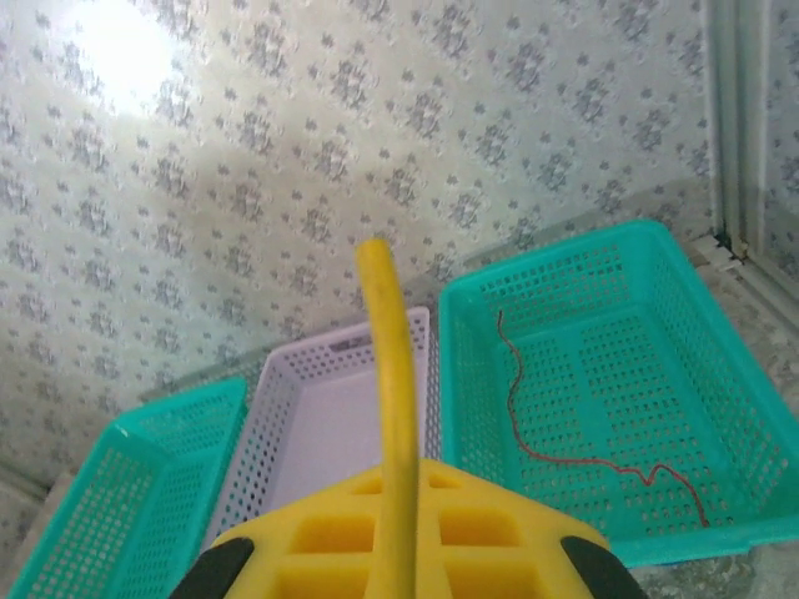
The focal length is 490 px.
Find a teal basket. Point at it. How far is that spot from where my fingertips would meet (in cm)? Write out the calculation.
Where the fingertips would meet: at (406, 484), depth ≈ 9.3 cm
Teal basket: at (642, 377), depth ≈ 52.1 cm
Forward = object depth − fingertip depth = 52.1 − 9.3 = 42.8 cm
Right of the fingertips ≈ 25.8 cm
Down from the fingertips ≈ 4.8 cm
Total distance = √(forward² + right² + down²) = √(42.8² + 25.8² + 4.8²) = 50.2 cm
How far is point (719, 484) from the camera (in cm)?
41.6
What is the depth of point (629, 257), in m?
0.557
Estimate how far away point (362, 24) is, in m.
0.475
